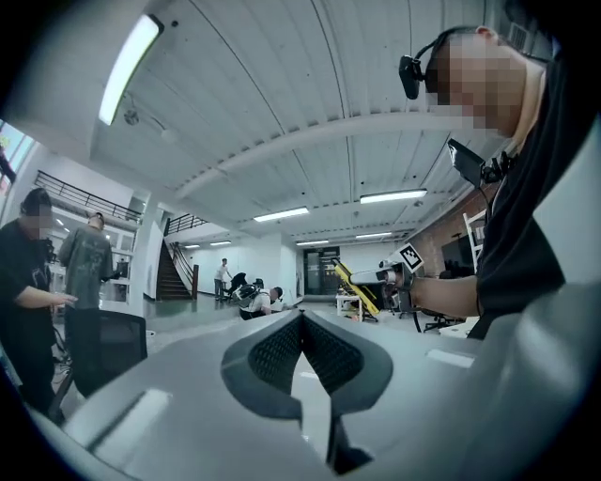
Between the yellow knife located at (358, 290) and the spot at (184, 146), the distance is 252 cm.
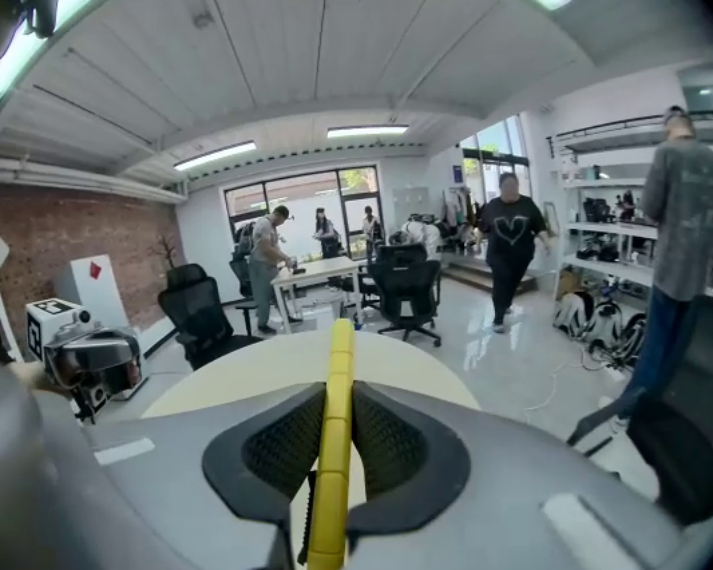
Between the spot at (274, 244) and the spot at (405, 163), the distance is 378 cm.
